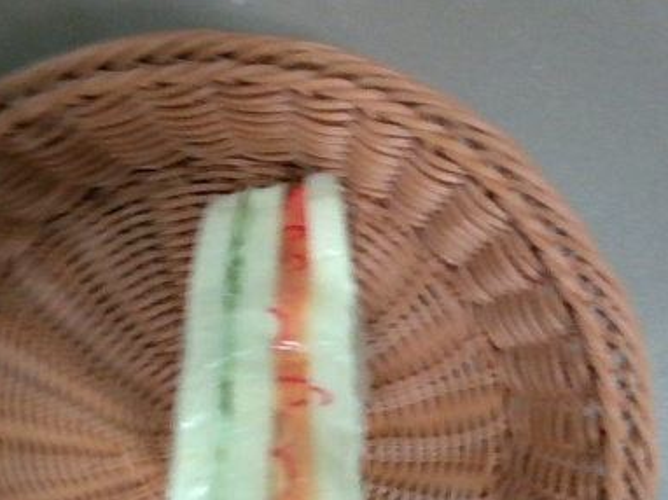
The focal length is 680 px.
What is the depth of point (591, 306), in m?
0.210
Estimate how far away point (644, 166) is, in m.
0.253
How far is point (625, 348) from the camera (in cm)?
21.1
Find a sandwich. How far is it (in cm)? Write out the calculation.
Pixel: (264, 446)
Edge pixels: (172, 451), (362, 440)
Apparent size = √((362 - 172)² + (451 - 440)²) = 190 px
Physical size ≈ 5.1 cm
Distance = focal length × physical size / apparent size = 680 × 5.1 / 190 = 18.3 cm
